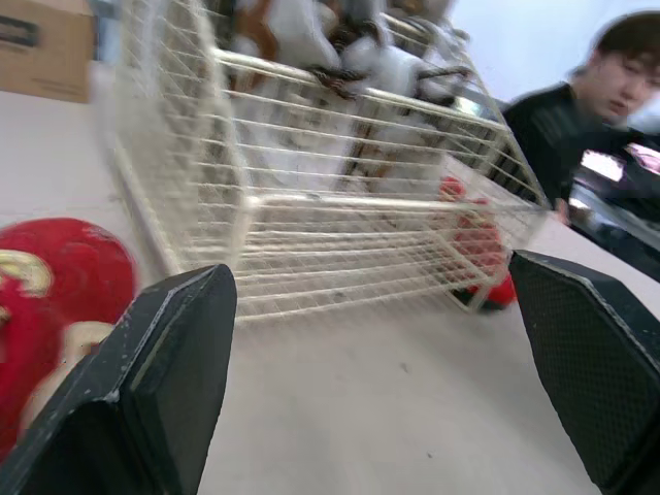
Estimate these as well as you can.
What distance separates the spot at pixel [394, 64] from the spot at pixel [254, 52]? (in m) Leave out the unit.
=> 0.093
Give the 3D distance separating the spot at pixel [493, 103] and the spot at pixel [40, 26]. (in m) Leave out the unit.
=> 0.396
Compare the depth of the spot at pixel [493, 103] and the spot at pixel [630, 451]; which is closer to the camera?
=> spot at pixel [630, 451]
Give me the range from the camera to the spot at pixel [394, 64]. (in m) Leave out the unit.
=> 0.256
